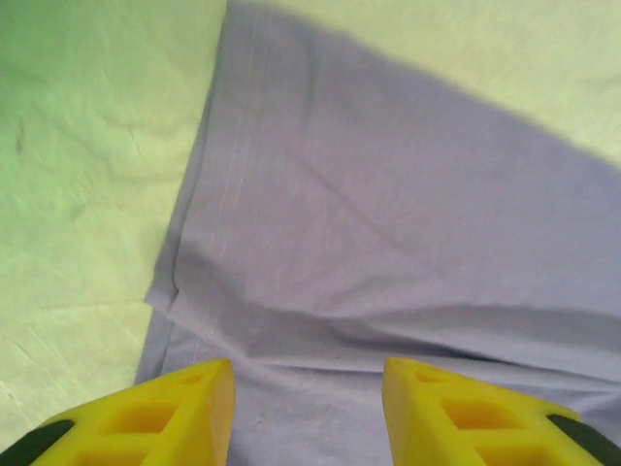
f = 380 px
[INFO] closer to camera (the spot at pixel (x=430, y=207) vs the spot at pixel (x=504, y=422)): The spot at pixel (x=504, y=422)
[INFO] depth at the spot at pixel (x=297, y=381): 20 cm
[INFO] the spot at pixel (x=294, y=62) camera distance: 18 cm
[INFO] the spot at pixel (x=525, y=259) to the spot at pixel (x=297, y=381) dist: 13 cm
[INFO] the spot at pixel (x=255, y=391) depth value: 20 cm
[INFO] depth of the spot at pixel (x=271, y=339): 19 cm
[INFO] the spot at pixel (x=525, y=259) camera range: 20 cm
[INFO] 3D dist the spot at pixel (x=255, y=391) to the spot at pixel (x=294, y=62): 17 cm
